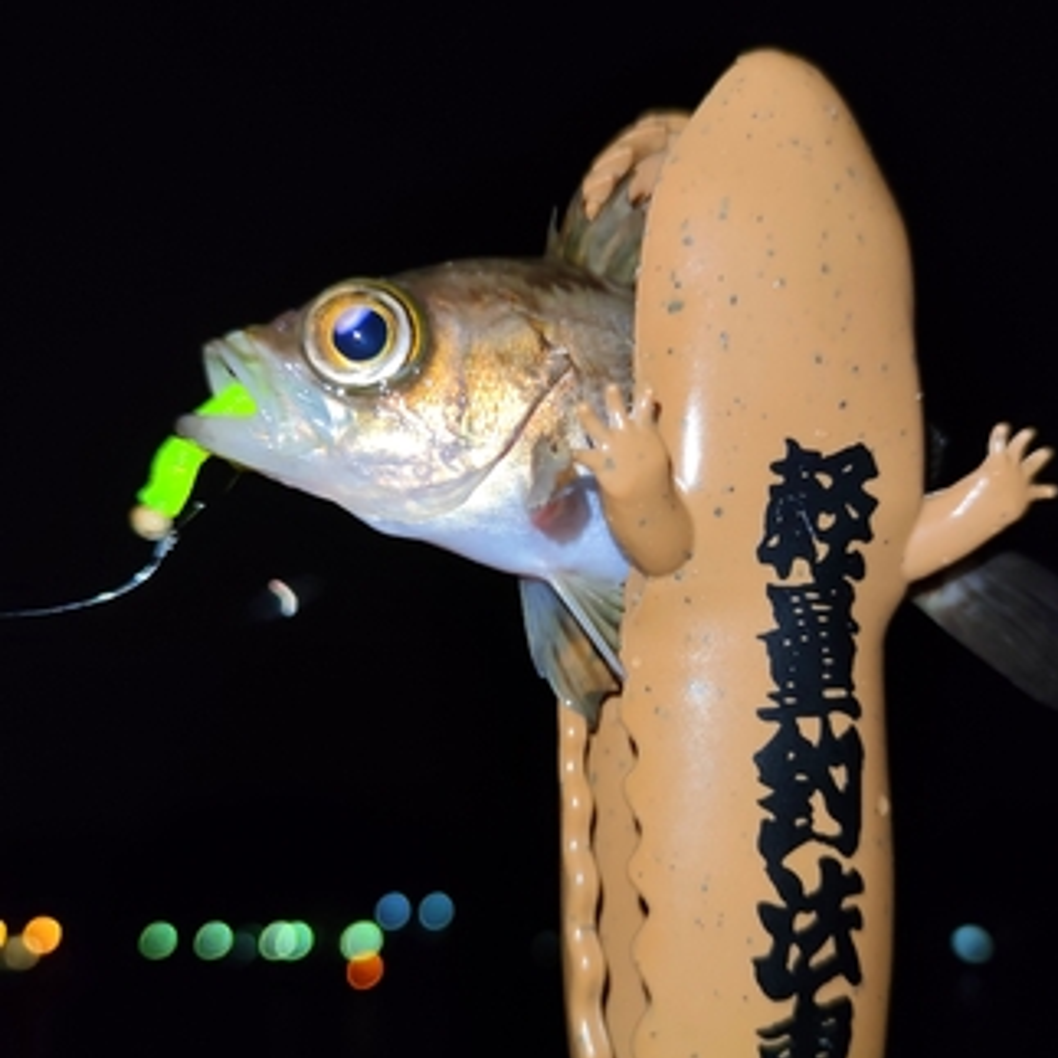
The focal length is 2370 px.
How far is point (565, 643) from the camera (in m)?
0.372
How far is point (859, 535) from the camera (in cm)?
36.5
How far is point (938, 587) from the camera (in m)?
0.384
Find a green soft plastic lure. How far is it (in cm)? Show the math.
Location: (181, 466)
Opposite edges: (139, 532), (237, 384)
Size in the image = √((237 - 139)² + (532 - 384)²) = 178 px
True size ≈ 2.8 cm
Distance from the camera = focal length × true size / size in the image = 2370 × 2.8 / 178 = 37.3 cm
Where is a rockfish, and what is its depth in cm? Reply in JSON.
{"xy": [512, 440], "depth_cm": 35.7}
